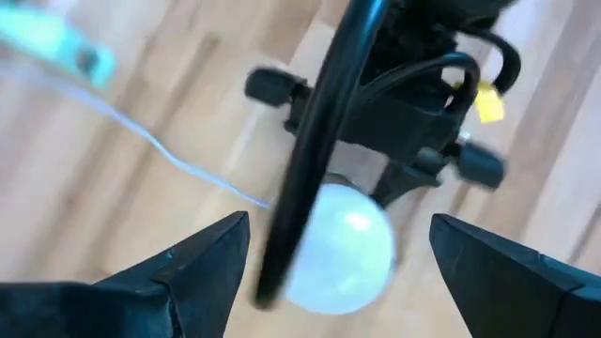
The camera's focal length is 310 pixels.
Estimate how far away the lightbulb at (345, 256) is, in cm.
13.8
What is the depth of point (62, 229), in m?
0.274
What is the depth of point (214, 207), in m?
0.279
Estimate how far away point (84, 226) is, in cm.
27.5
